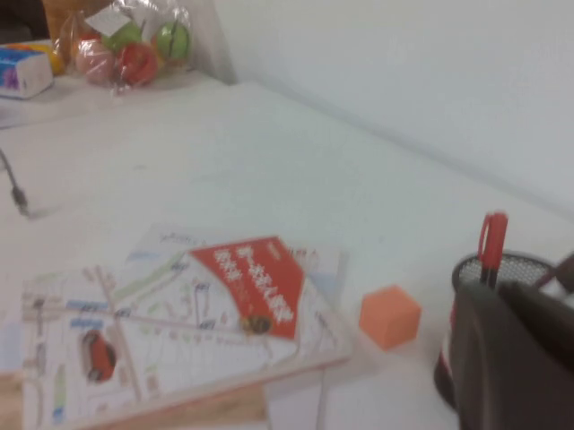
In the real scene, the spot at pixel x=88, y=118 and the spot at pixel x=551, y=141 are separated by 685 millimeters, point to point.
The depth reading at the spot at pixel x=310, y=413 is 376 millimeters.
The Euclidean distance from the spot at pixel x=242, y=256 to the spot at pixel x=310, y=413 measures 189 millimeters.
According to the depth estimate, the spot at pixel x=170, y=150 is 790 millimeters from the camera.
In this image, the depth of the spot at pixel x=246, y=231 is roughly 589 millimeters.
